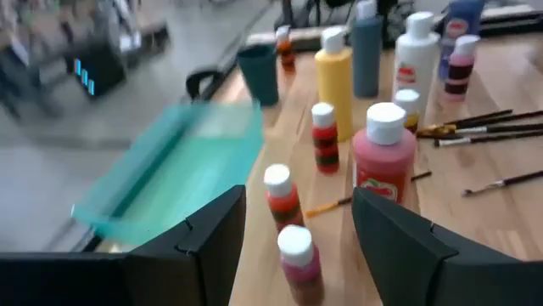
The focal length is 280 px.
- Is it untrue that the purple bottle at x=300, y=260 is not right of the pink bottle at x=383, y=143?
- no
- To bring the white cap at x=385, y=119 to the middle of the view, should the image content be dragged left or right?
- left
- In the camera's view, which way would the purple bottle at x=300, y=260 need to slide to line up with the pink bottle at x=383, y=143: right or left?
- right
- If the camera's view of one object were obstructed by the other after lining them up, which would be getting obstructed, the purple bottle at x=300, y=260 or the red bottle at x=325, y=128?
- the red bottle
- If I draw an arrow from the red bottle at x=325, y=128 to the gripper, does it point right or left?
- left
